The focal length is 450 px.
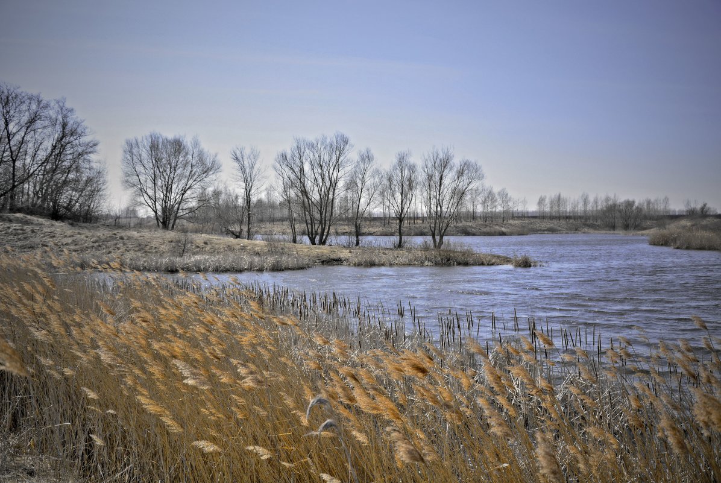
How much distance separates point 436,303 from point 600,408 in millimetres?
9629

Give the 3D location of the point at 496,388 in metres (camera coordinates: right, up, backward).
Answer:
(0.82, -0.88, -2.68)

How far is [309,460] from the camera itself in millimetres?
2770

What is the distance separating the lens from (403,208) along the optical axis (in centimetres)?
4678

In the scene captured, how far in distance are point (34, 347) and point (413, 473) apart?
5.17m

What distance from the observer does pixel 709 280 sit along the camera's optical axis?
18.4 m

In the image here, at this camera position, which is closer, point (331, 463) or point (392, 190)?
point (331, 463)

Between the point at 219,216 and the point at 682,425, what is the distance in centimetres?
4814

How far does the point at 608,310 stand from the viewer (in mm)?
12828

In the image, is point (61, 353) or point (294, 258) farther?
point (294, 258)

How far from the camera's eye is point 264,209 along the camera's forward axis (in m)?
76.8

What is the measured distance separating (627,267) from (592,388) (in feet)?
75.7

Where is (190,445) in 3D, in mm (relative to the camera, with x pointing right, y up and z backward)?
(-1330, -1592, -3490)

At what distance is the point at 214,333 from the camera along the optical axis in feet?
16.2

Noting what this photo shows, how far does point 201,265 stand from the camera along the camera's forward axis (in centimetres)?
2394

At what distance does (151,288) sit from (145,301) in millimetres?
2185

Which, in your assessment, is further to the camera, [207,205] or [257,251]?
[207,205]

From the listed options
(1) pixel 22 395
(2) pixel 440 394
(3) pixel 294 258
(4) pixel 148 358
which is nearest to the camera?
(2) pixel 440 394

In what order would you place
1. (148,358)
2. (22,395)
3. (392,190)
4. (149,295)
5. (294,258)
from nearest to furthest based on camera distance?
(148,358) → (22,395) → (149,295) → (294,258) → (392,190)

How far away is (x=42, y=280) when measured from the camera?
8781 millimetres

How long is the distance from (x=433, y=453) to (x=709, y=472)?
7.13 ft

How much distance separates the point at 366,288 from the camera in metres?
18.3

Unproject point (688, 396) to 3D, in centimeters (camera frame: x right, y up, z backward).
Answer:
(421, -199, -574)
